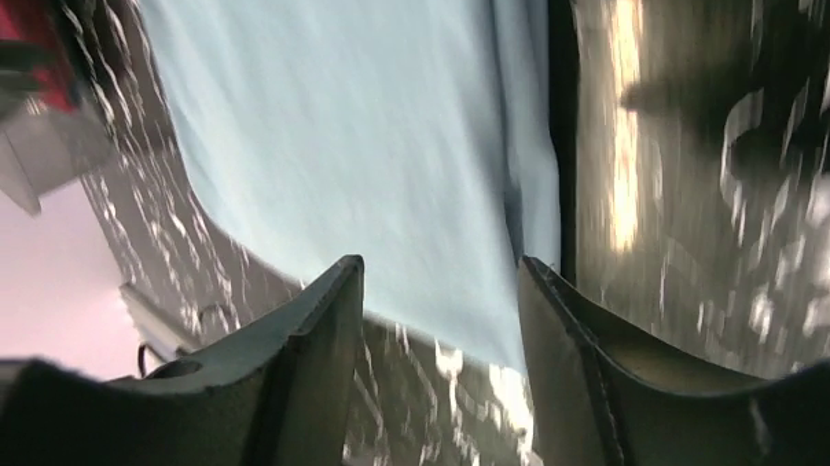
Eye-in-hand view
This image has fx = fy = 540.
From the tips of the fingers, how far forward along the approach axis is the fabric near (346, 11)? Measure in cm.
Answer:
10.0
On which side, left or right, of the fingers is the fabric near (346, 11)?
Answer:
left
